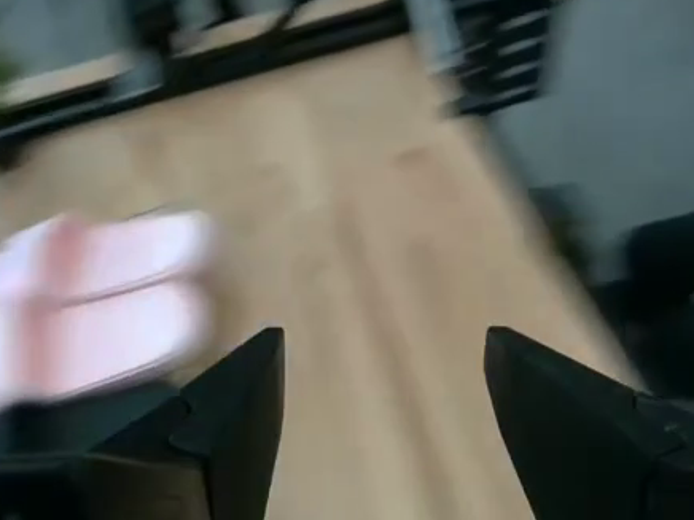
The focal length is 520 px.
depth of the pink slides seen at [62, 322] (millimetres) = 440
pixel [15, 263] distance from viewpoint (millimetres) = 464
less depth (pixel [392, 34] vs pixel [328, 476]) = pixel [328, 476]
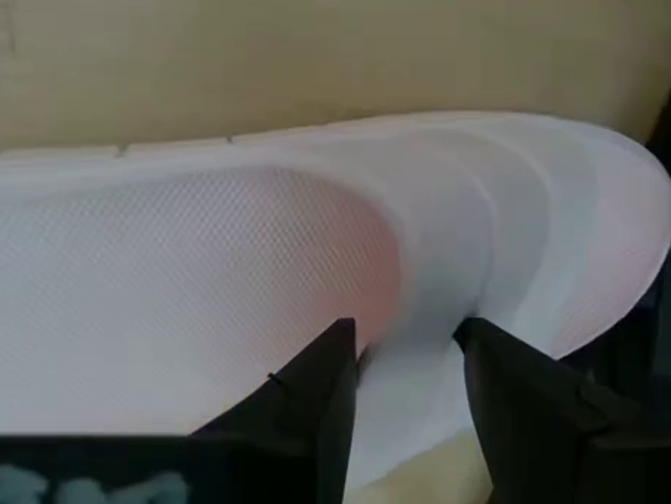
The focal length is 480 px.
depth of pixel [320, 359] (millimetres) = 81
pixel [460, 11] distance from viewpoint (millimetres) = 144
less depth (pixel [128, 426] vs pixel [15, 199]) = pixel [15, 199]
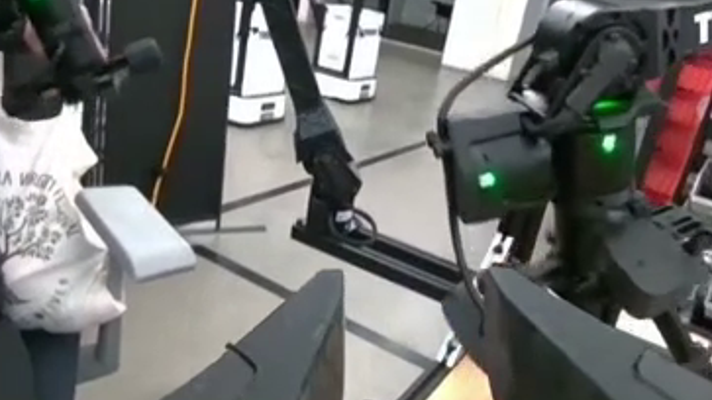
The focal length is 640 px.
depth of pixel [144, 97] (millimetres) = 2260
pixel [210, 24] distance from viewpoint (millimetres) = 2370
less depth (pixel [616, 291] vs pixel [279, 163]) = pixel [616, 291]
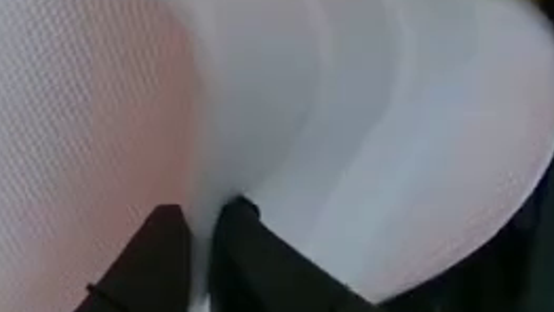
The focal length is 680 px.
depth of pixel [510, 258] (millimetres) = 221
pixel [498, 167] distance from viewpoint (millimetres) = 201
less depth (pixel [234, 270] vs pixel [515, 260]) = pixel [234, 270]
